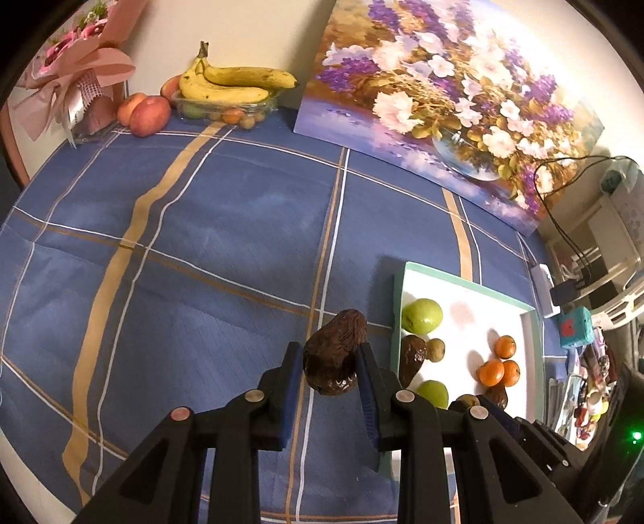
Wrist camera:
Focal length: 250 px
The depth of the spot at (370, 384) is 3.2 inches.
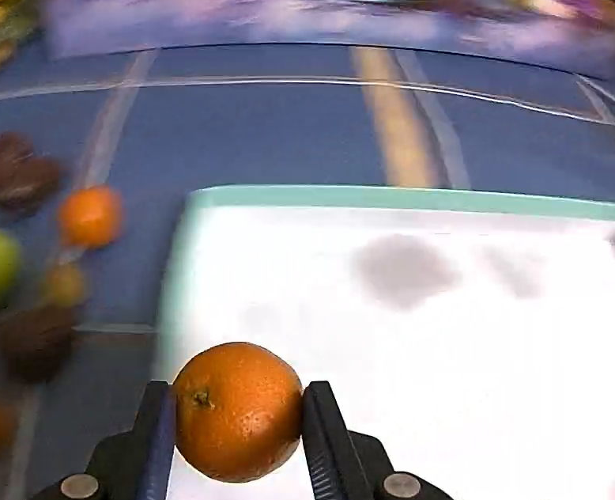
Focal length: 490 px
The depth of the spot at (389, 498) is 3.0 inches.
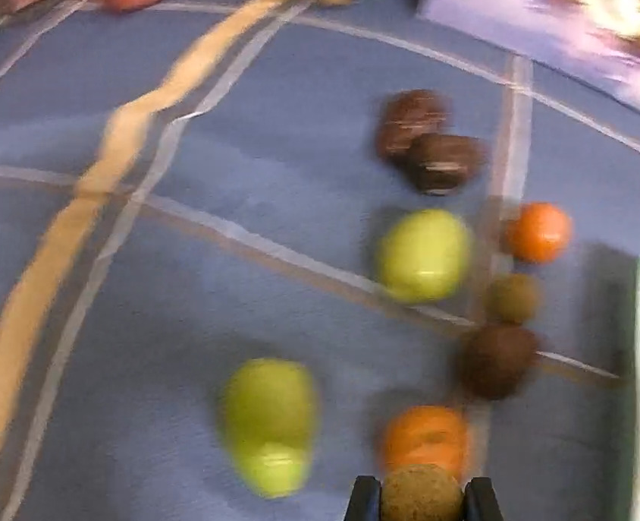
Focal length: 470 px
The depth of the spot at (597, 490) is 7.1 inches.
